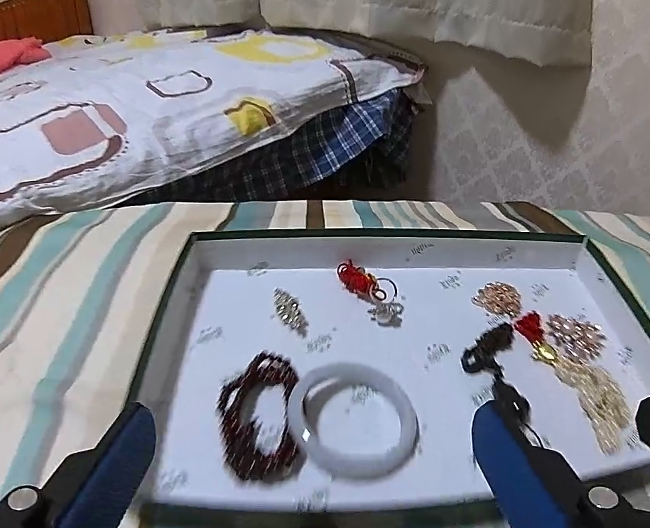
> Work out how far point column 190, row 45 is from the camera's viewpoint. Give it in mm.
1035mm
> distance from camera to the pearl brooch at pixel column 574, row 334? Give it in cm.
26.8cm
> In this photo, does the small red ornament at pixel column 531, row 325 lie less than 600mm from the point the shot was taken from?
Yes
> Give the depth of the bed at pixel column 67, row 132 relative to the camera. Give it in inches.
22.5in
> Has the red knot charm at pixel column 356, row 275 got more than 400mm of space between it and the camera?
No
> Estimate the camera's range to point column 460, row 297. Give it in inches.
12.4in
